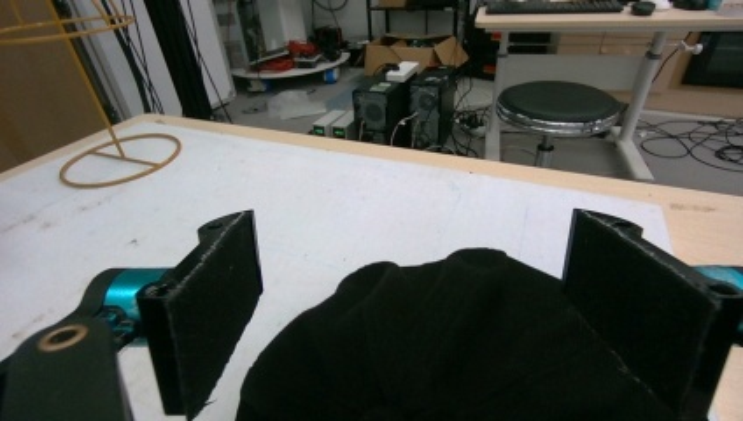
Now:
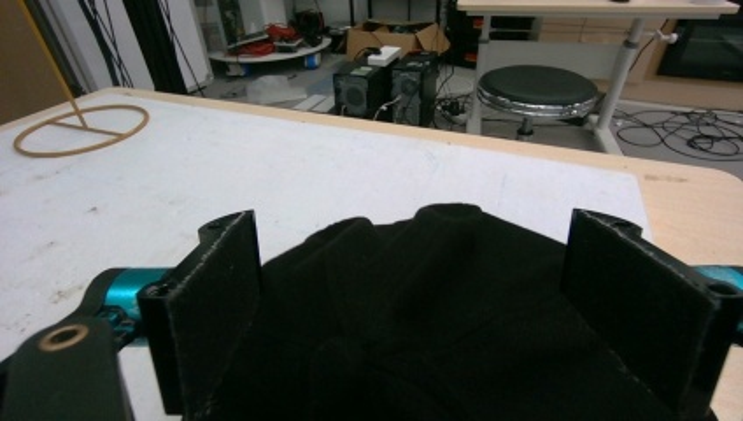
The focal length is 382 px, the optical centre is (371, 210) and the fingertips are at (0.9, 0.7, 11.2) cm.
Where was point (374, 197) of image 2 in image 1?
[399, 230]
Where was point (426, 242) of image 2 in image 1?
[457, 302]
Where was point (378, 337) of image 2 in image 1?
[418, 408]
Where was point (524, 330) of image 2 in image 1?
[553, 390]
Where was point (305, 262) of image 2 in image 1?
[344, 319]
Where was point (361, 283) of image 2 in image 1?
[399, 346]
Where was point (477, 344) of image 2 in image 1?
[508, 404]
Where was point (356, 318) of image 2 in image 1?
[396, 384]
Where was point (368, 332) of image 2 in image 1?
[409, 402]
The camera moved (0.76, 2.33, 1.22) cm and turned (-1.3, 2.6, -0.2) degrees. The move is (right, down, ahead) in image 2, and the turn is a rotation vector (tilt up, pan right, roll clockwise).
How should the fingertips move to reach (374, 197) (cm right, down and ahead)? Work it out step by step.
In image 1: (399, 230)
Lens distortion: small
Corrected for the turn = (399, 230) rotated by (1.3, -2.6, 0.2) degrees = (382, 221)
Parallax in y = 221 - 197 = 24 px
Pixels from centre = 221 - 210 = 11 px
Depth = (focal length · move down - pixels from centre · move ahead) / parallax = (382 · 2.33 - 11 · 1.22) / 24 = (890.06 - 13.42) / 24 = 876.64 / 24 = 36.5 cm
Right of the camera = (x - centre x) · depth / focal length = (374 - 371) · 36.5 / 382 = 0.3 cm
Down from the camera = (y - centre y) · depth / focal length = (197 - 210) · 36.5 / 382 = -1.2 cm
Offset = (right, down, depth) - fingertips = (0.3, -1.2, 36.5) - (0.9, 0.7, 11.2) = (-0.6, -1.9, 25.3) cm
If I closed now, would that point be between the fingertips? no
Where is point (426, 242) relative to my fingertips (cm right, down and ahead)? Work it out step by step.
In image 1: (457, 302)
Lens distortion: small
Corrected for the turn = (457, 302) rotated by (1.3, -2.6, 0.2) degrees = (438, 292)
Parallax in y = 292 - 242 = 50 px
Pixels from centre = 292 - 210 = 82 px
Depth = (focal length · move down - pixels from centre · move ahead) / parallax = (382 · 2.33 - 82 · 1.22) / 50 = (890.06 - 100.04) / 50 = 790.02 / 50 = 15.8 cm
Right of the camera = (x - centre x) · depth / focal length = (426 - 371) · 15.8 / 382 = 2.3 cm
Down from the camera = (y - centre y) · depth / focal length = (242 - 210) · 15.8 / 382 = 1.3 cm
Offset = (right, down, depth) - fingertips = (2.3, 1.3, 15.8) - (0.9, 0.7, 11.2) = (1.4, 0.6, 4.6) cm
If I closed now, would that point be between the fingertips? no
